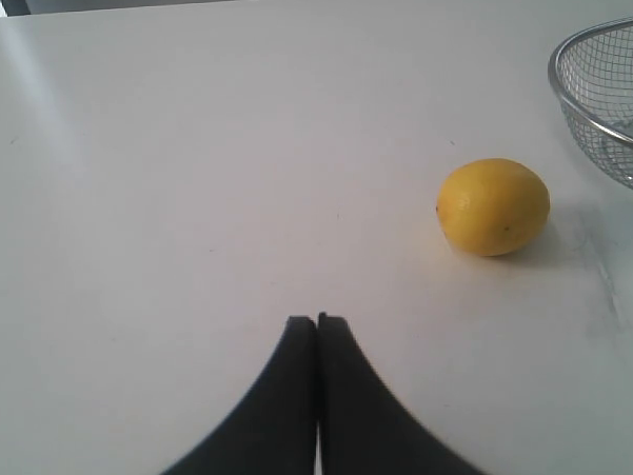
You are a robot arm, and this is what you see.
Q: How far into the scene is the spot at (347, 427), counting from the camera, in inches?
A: I'd estimate 3.0 in.
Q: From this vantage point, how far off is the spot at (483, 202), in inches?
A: Around 10.9 in.
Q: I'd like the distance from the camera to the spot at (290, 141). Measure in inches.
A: Around 16.2 in.
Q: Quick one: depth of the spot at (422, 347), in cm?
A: I'd estimate 26.7 cm.
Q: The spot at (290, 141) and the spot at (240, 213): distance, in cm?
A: That's roughly 9.2 cm.
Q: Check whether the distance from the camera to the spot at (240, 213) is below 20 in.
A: yep
